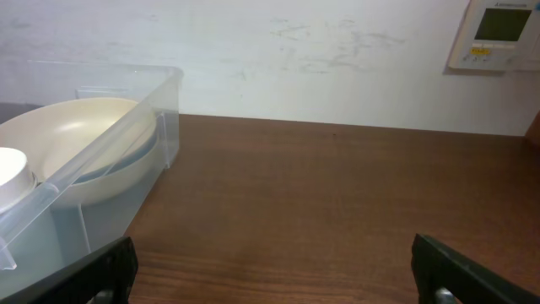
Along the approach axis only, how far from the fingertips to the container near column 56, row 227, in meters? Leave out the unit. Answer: 0.086
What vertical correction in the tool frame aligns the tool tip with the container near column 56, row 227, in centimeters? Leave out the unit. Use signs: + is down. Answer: 6.3
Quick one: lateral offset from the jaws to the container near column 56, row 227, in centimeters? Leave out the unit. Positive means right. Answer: -15.6
